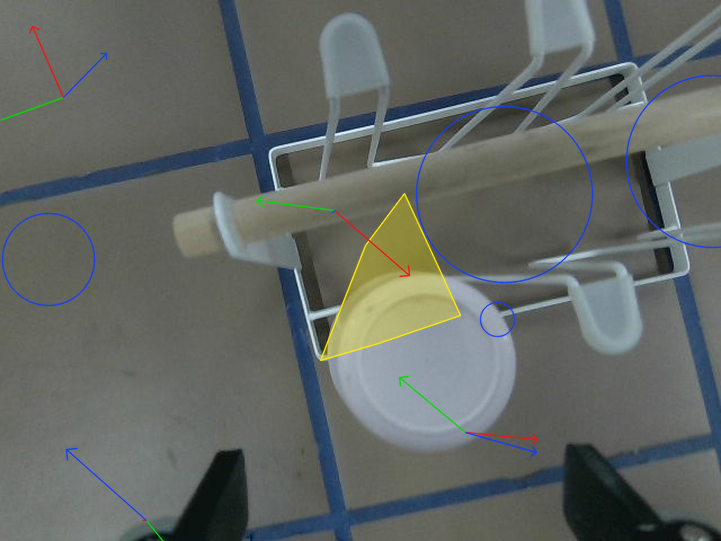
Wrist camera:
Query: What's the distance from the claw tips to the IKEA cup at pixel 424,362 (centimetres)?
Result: 3.0
